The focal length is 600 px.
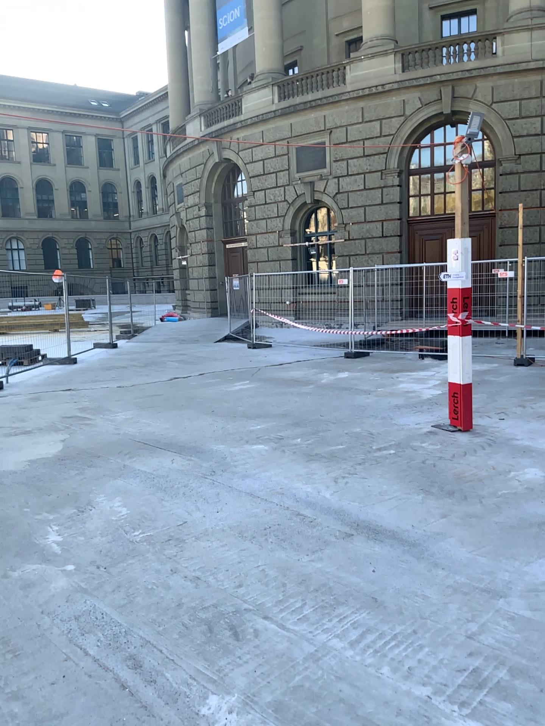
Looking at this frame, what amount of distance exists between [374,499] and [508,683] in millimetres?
2046

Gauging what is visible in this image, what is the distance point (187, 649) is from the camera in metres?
2.64

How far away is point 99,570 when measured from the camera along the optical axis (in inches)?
134

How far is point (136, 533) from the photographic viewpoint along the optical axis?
12.7 ft

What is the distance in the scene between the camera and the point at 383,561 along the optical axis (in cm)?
343

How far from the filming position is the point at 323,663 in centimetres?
253

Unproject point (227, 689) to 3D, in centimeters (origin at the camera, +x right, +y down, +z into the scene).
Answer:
(-17, 132, 238)

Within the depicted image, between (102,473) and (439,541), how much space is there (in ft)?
9.01

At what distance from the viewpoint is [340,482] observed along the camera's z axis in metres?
4.78

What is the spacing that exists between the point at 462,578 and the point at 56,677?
2.05 metres

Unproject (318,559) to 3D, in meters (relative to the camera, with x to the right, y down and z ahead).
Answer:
(0.27, 1.18, 3.49)

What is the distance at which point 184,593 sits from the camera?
3.13 metres

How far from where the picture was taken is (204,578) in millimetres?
3275

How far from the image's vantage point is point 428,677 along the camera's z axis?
243cm

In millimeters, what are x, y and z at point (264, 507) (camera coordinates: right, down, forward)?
(-52, 1088, 4297)
